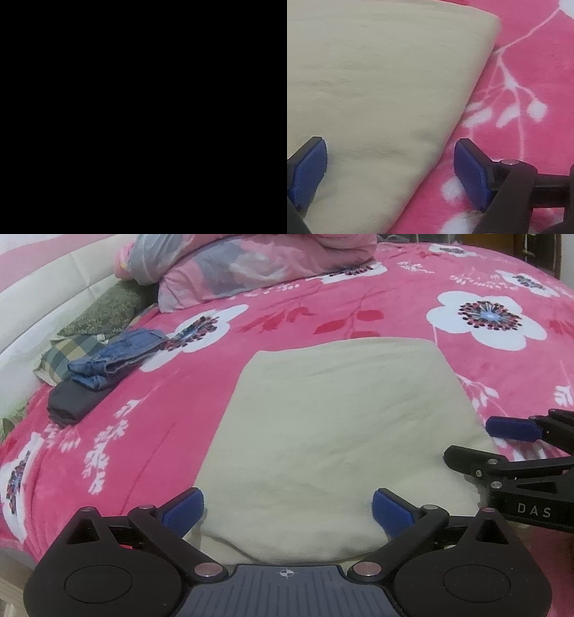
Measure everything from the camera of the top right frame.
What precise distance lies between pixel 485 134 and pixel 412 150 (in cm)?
4.3

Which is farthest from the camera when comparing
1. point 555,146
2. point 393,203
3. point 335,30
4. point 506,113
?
point 335,30

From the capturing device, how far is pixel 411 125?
16.8 cm

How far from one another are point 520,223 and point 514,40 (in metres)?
0.218

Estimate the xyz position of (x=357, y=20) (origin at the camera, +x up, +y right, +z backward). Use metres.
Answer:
(0.071, -0.054, -0.237)

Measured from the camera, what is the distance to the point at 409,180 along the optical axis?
0.486 feet

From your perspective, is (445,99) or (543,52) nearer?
(445,99)

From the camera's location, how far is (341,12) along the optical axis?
0.820 ft

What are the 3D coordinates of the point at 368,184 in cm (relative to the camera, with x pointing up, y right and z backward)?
(-3.0, -2.6, -14.3)

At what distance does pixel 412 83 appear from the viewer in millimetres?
190

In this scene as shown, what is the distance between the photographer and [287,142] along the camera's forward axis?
5.64 inches

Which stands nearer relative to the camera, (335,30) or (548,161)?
(548,161)

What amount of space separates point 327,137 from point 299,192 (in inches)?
2.24

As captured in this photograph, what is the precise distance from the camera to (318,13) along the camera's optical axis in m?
0.252

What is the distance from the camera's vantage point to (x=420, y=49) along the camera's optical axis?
0.210 metres

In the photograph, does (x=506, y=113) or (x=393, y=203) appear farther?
(x=506, y=113)

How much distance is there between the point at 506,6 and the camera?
1.067 feet

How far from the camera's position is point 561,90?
202 mm

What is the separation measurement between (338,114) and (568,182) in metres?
0.122

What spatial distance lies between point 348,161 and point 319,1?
0.179 m

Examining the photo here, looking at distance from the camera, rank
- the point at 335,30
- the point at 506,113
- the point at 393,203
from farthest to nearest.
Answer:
the point at 335,30, the point at 506,113, the point at 393,203

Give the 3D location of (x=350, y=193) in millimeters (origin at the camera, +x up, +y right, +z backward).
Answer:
(-32, -32, -133)

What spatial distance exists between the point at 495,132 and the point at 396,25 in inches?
4.22
